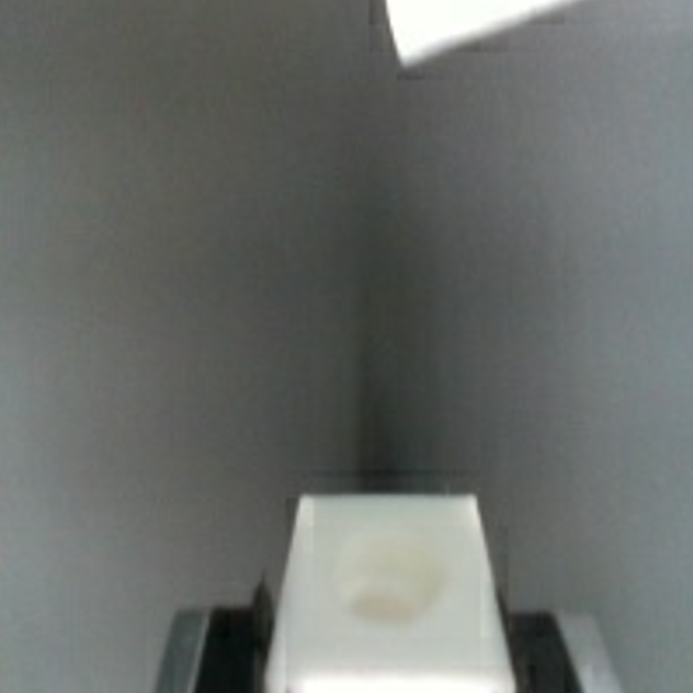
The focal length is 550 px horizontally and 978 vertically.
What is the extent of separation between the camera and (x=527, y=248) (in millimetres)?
112

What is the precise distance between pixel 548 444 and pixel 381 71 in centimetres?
5.6

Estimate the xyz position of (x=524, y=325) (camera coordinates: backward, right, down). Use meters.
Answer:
(-0.114, 0.037, -0.002)

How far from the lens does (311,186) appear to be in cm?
11.3

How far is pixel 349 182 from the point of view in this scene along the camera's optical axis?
4.43 inches

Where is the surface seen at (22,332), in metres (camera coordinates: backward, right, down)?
(-0.122, -0.071, -0.002)

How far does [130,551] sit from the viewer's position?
128 millimetres

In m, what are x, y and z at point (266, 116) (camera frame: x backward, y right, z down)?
(-0.112, -0.016, -0.026)

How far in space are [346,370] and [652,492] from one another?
66 mm

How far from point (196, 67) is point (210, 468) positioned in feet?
0.16

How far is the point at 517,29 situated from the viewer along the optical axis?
0.11m

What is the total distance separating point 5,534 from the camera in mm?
129

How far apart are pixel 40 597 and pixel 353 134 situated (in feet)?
0.32

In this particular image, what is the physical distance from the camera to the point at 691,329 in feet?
0.37

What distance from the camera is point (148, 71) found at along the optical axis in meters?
0.11

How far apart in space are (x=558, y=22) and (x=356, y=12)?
0.04m

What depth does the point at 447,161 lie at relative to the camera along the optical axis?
110 mm
